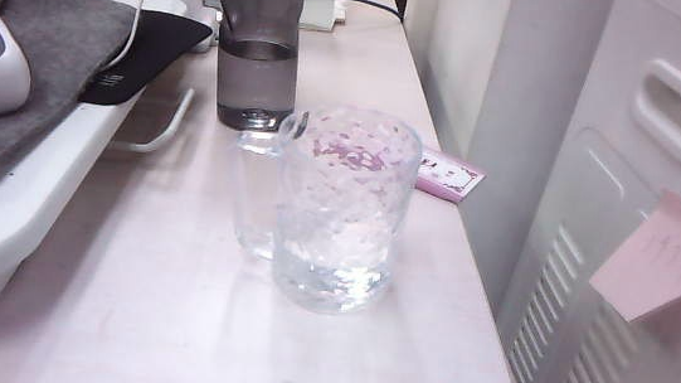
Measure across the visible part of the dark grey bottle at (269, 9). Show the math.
Real span ≈ 6.2 cm
Opposite edges: (222, 3), (299, 13)
Span in the image = √((299 − 222)² + (13 − 3)²) = 78 px
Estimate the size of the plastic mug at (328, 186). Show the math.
Real span ≈ 11.5 cm
Opposite edges: (328, 110), (328, 311)
Span in the image = 311 − 110 = 201 px
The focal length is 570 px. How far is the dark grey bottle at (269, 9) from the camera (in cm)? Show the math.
Distance = focal length × real span ÷ span in the image = 570 × 6.2 ÷ 78 = 45.3 cm
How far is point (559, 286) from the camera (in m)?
0.480
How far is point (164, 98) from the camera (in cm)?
54.3
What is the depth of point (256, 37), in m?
0.465
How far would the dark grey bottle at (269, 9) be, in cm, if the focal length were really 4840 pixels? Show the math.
Distance = focal length × real span ÷ span in the image = 4840 × 6.2 ÷ 78 = 384.7 cm
